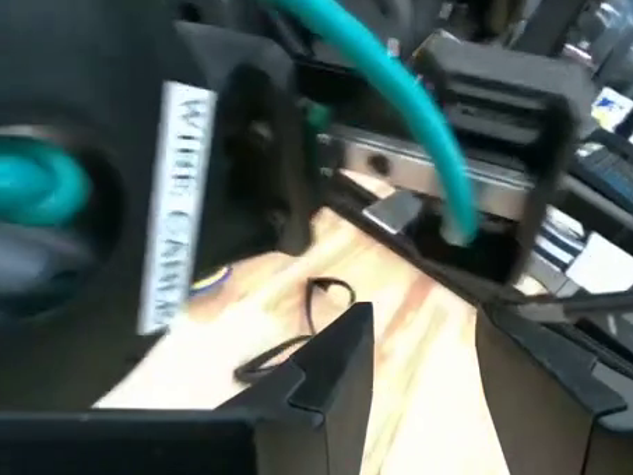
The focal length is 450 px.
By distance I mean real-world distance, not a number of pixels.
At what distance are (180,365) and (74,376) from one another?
10.44 inches

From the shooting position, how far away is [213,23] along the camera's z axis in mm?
117

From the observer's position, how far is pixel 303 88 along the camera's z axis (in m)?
0.115

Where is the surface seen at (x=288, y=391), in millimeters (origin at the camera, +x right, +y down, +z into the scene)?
(-4, 22, 64)

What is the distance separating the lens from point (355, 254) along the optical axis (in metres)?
0.531

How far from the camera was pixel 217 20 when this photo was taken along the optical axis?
0.382ft

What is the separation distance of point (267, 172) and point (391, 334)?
1.173 feet

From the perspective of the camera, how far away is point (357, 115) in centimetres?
11.1

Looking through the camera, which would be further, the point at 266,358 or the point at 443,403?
the point at 443,403

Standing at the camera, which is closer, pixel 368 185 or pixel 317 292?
pixel 317 292

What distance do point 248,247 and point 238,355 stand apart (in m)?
0.248

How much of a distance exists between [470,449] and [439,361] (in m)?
0.093

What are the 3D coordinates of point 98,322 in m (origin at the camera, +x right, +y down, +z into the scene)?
(-0.032, 0.013, 0.071)

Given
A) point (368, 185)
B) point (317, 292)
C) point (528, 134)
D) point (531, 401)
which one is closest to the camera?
point (531, 401)

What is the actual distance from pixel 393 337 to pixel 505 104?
377mm

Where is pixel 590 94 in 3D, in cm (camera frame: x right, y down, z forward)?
(5.0, -2.6, 7.7)

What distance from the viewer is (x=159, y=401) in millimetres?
297

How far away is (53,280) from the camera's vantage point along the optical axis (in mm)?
67

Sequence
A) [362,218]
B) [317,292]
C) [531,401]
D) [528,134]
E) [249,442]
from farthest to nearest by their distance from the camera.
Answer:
[362,218], [317,292], [528,134], [531,401], [249,442]

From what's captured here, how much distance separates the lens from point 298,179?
4.25 inches

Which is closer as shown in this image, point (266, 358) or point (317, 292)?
point (266, 358)

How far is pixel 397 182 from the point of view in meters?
0.110

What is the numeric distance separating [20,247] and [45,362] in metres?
0.016
